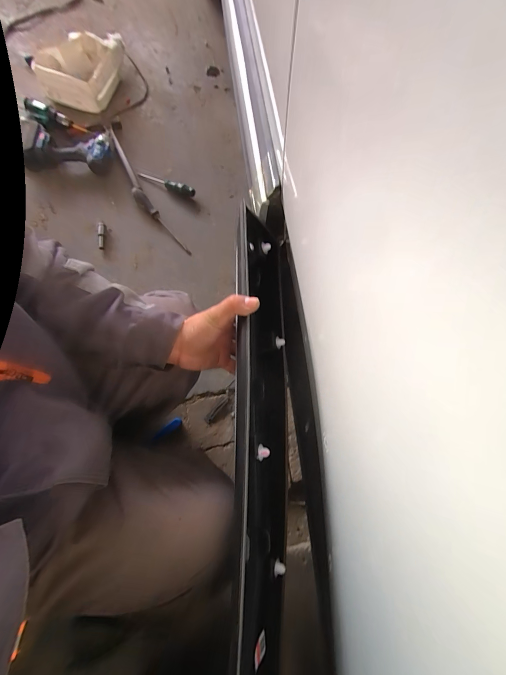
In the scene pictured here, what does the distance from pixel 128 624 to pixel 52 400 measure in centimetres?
58.0

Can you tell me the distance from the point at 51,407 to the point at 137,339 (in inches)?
4.42

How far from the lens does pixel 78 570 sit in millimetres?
311

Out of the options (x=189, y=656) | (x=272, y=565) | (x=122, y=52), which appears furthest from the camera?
(x=122, y=52)

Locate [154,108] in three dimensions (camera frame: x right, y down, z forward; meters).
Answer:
(-0.344, -0.803, 0.995)

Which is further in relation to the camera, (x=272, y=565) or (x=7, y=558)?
(x=272, y=565)

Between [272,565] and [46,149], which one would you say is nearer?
[272,565]

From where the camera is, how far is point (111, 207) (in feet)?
2.798

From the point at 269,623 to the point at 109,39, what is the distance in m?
1.506

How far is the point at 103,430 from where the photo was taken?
33.3 centimetres

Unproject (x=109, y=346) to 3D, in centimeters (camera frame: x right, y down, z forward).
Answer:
(-17.0, 1.1, 33.5)

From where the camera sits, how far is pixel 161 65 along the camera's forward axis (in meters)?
1.018

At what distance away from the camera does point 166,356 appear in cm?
34.9

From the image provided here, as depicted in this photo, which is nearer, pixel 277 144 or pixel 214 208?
pixel 277 144

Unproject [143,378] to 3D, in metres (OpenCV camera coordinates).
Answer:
(-0.161, 0.061, 0.417)

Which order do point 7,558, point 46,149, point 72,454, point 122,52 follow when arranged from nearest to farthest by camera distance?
point 7,558 → point 72,454 → point 46,149 → point 122,52

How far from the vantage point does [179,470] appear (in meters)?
0.375

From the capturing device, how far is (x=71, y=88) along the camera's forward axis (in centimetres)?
86.5

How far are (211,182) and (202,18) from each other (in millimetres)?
721

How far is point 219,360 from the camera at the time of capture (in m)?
0.393

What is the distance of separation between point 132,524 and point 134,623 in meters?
0.460

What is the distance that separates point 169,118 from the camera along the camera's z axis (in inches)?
38.03

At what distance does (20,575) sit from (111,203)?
0.912 metres
